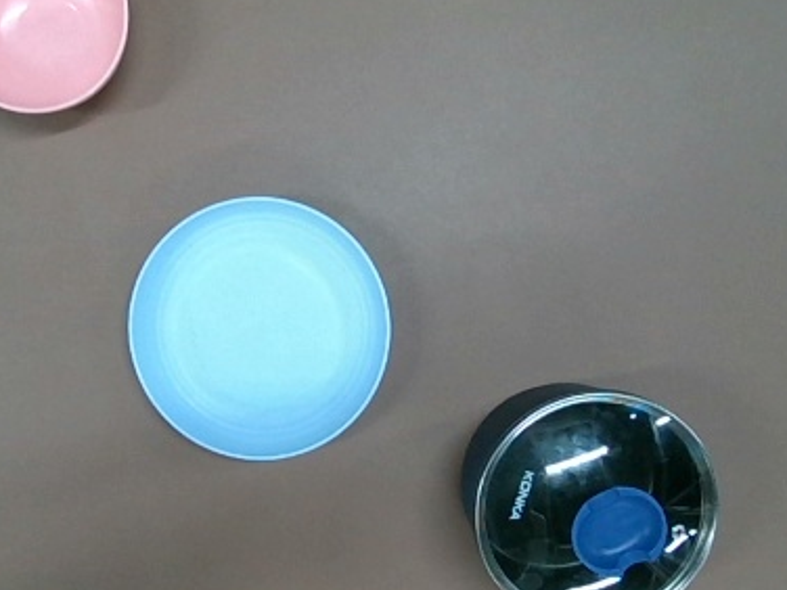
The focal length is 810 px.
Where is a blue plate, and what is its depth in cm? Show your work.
Pixel: (258, 302)
Opposite edges: (201, 212), (317, 445)
Size in pixels = √((317 - 201)² + (445 - 212)²) = 260 px
Real size ≈ 19.7 cm
Depth = focal length × real size / size in pixels = 810 × 19.7 / 260 = 61.4 cm
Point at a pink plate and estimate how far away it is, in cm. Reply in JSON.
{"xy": [30, 17], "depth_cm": 59.1}
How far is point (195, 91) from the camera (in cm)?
61.1
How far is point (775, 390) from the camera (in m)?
0.637
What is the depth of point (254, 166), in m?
0.619
